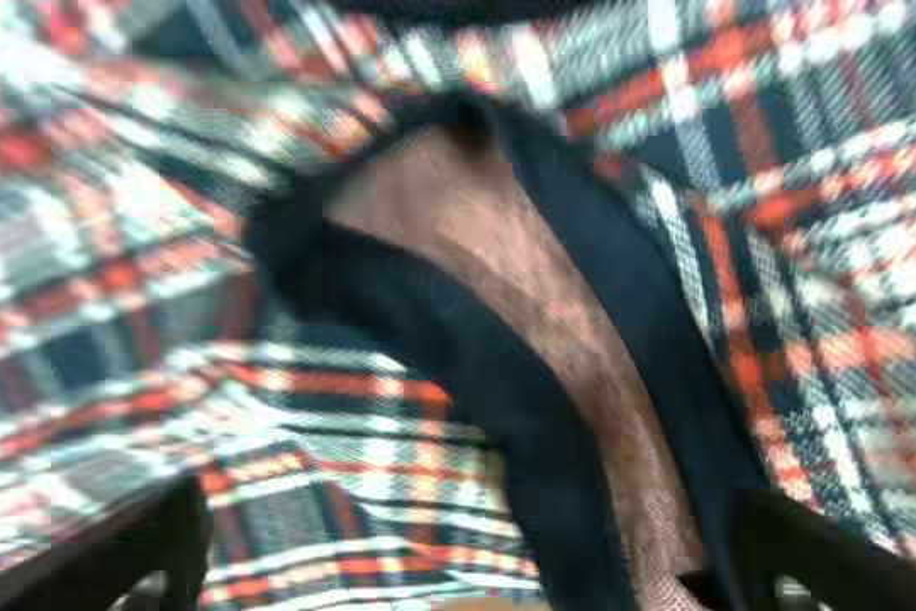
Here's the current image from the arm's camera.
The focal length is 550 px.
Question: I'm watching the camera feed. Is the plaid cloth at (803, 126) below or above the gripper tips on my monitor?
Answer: above

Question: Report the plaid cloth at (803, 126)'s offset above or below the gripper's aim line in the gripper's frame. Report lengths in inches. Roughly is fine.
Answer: up by 2 inches

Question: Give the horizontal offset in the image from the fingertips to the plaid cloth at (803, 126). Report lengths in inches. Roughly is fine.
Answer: right by 3 inches

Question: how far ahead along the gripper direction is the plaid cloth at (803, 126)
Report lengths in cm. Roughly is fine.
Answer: about 5 centimeters

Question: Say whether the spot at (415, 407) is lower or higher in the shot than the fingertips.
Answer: higher

